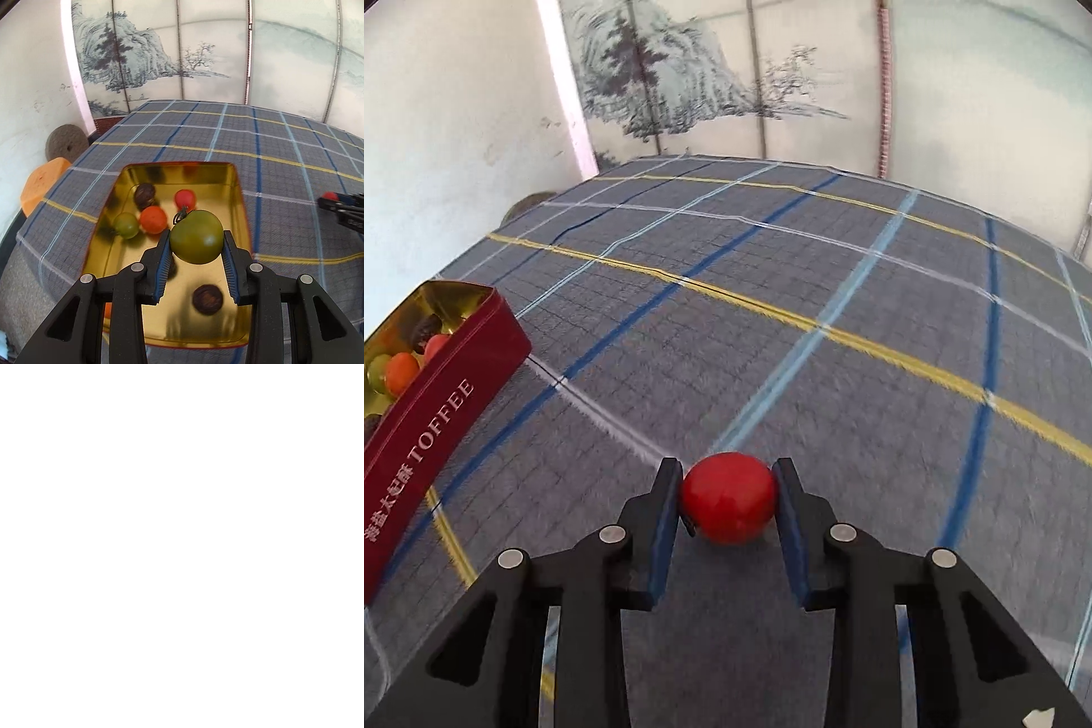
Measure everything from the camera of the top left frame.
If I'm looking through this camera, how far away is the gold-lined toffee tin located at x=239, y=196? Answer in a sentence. From the lens, the gold-lined toffee tin located at x=239, y=196 is about 21.7 centimeters away.
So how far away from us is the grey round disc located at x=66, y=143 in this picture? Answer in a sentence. The z-distance from the camera to the grey round disc located at x=66, y=143 is 118.0 centimeters.
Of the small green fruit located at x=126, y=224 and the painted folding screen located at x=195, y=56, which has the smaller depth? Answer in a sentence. Between the small green fruit located at x=126, y=224 and the painted folding screen located at x=195, y=56, the one closer to the camera is the small green fruit.
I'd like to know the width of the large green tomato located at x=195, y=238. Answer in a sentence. A gripper closing on the large green tomato located at x=195, y=238 needs an opening of about 3.4 centimeters.
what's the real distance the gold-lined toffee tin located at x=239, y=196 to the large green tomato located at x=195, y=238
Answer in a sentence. Measured in 3D, the distance from the gold-lined toffee tin located at x=239, y=196 to the large green tomato located at x=195, y=238 is 13.4 centimeters.
